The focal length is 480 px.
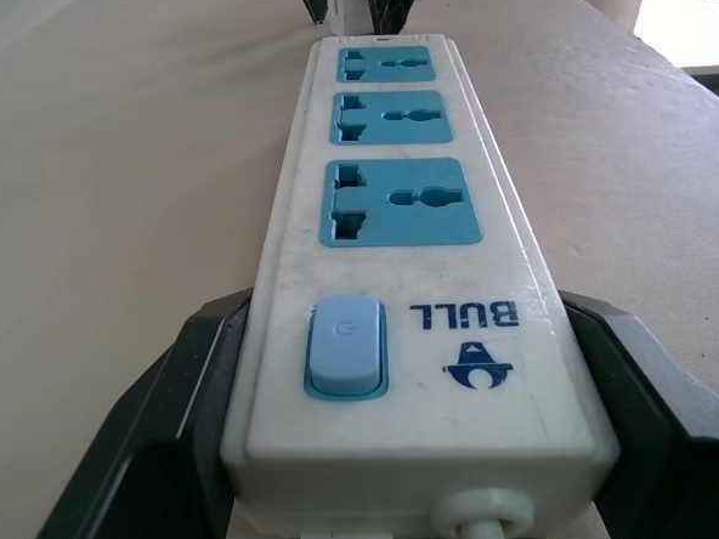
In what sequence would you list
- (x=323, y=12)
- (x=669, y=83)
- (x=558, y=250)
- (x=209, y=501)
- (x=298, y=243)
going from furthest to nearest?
(x=323, y=12)
(x=669, y=83)
(x=558, y=250)
(x=298, y=243)
(x=209, y=501)

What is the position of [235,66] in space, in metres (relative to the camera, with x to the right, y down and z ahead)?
(-0.069, -0.113, 0.262)

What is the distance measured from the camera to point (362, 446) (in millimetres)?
65

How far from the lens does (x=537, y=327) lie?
0.252ft

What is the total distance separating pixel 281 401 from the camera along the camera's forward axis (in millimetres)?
69

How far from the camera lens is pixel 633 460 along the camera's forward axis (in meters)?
0.064

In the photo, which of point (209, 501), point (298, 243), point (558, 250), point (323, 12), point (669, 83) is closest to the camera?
point (209, 501)

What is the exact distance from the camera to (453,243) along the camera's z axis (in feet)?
0.304

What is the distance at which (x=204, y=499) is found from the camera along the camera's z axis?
0.204 ft

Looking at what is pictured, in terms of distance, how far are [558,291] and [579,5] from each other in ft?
0.987

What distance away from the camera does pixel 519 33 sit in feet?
0.900

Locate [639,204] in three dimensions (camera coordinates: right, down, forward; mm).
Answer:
(88, -20, 151)

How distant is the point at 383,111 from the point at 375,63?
0.041 meters

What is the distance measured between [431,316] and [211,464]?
0.040m

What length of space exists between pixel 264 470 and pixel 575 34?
0.960ft

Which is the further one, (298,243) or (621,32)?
(621,32)

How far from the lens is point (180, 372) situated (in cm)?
6.7

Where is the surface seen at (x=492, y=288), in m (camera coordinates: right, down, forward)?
(0.023, 0.003, 0.084)

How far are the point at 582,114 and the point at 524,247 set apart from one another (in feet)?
0.462

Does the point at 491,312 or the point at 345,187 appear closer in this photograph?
the point at 491,312

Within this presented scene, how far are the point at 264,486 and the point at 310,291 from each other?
3.3 centimetres

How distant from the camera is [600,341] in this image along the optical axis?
74 mm

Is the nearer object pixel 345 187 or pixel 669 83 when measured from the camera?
pixel 345 187
